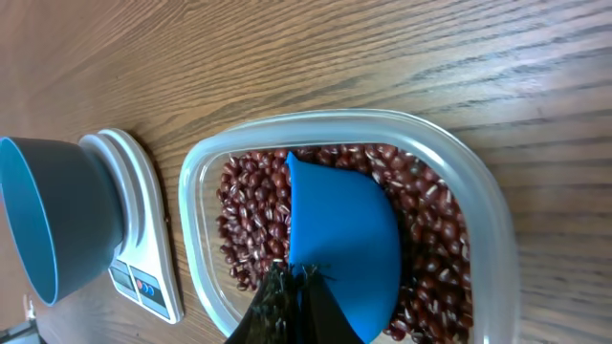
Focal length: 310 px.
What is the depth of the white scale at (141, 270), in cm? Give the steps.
True span ≈ 21.9 cm
Opposite edges: (111, 129), (154, 314)
Span in pixels = √((154 - 111)² + (314 - 129)²) = 190 px
Depth = focal length · true span / span in pixels = 310 · 21.9 / 190 = 35.7 cm
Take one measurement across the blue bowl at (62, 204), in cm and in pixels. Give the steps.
True span ≈ 13.9 cm
Opposite edges: (44, 139), (84, 284)
Span in pixels = √((84 - 44)² + (284 - 139)²) = 150 px
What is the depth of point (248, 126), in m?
0.14
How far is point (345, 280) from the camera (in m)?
0.11
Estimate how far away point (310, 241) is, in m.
0.11
